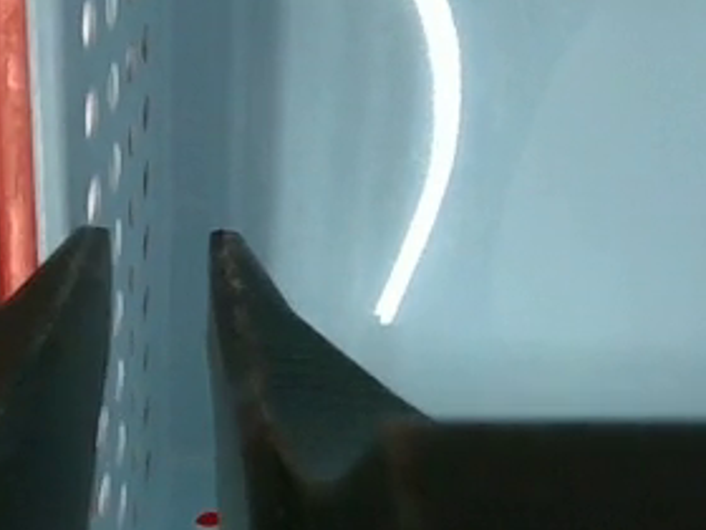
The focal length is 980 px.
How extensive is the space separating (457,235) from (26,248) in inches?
5.43

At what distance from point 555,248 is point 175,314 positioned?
0.356 ft

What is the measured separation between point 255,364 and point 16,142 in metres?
0.10

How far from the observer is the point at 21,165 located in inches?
6.78

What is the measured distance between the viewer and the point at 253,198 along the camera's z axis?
0.27 metres

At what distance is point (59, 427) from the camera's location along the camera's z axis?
0.09 meters

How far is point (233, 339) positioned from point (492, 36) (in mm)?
180

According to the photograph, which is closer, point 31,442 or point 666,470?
point 666,470

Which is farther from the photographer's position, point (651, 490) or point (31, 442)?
point (31, 442)

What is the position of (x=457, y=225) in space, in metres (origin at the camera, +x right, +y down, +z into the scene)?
(0.028, -0.012, 0.283)

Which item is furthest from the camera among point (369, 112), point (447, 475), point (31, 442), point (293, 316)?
point (369, 112)

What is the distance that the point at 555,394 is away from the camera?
1.017ft

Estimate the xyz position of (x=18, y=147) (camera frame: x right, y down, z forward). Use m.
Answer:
(-0.060, -0.021, 0.171)

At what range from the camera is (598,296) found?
11.69 inches

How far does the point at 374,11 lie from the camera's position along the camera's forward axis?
0.833ft

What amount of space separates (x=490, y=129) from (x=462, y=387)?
8.0 cm

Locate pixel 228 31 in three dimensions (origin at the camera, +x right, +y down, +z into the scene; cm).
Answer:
(-3.3, -6.1, 25.1)

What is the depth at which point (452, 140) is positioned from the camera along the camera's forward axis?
272 millimetres

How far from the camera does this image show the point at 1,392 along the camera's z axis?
0.08m

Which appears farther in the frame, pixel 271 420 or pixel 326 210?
pixel 326 210

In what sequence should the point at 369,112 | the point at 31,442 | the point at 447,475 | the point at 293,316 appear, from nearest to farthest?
the point at 447,475
the point at 31,442
the point at 293,316
the point at 369,112

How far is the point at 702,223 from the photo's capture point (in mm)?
290

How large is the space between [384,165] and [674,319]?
9.7cm
